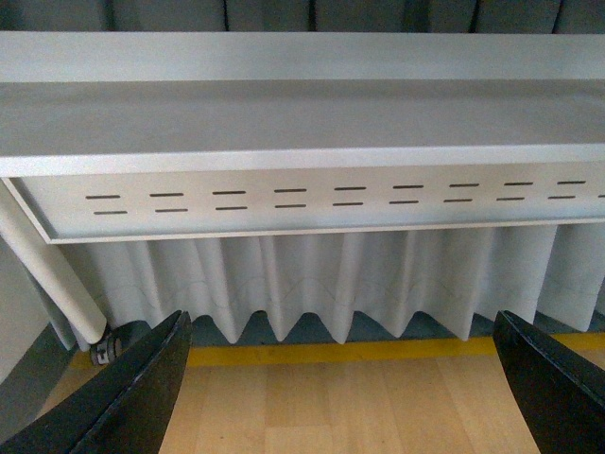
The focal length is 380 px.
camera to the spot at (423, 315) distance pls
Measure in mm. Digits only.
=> 835
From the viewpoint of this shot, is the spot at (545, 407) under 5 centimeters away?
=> Nope
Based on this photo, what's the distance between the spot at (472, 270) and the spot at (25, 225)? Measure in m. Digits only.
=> 0.744
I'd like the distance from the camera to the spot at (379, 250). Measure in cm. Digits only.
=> 76.8
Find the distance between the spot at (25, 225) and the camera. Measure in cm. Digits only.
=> 50.5
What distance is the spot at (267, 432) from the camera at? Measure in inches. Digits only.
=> 26.4
